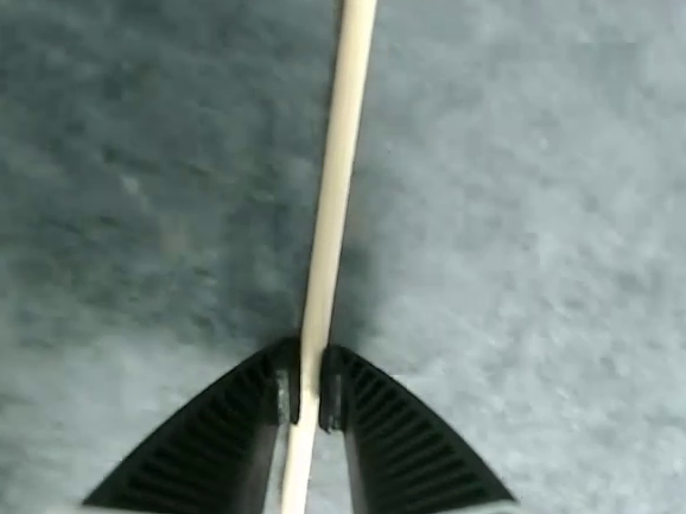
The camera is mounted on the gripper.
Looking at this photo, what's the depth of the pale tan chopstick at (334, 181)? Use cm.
It's roughly 10.6 centimeters from the lens.
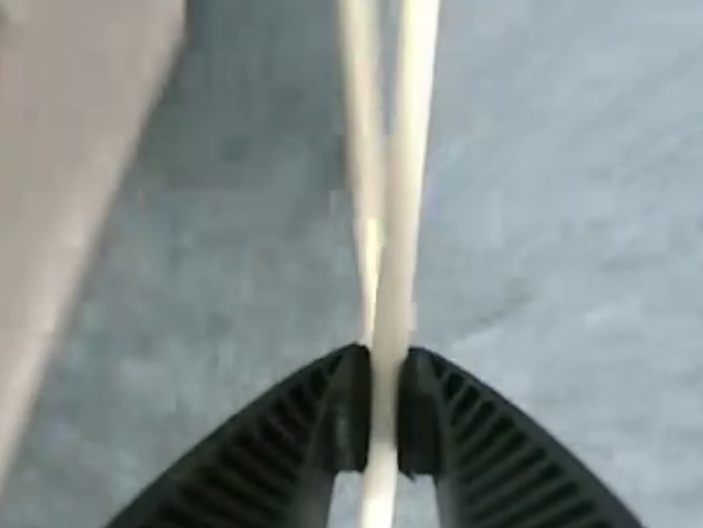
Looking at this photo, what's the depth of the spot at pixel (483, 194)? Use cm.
It's roughly 16.5 centimeters from the lens.
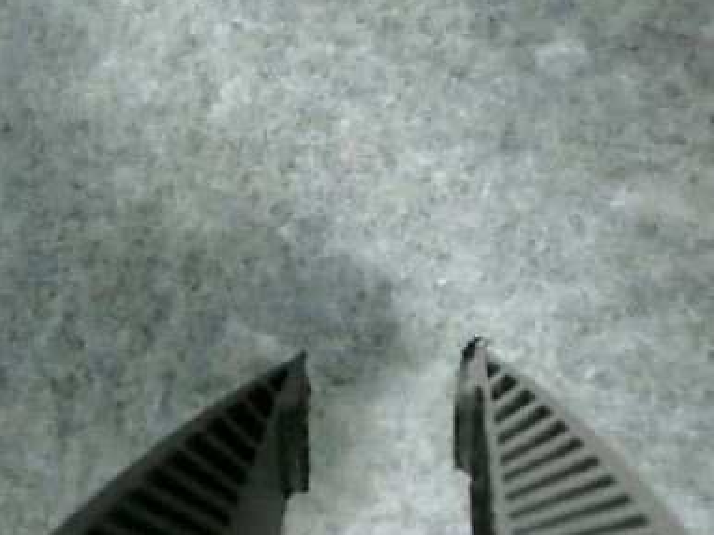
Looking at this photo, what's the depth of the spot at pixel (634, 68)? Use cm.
It's roughly 14.8 centimeters from the lens.
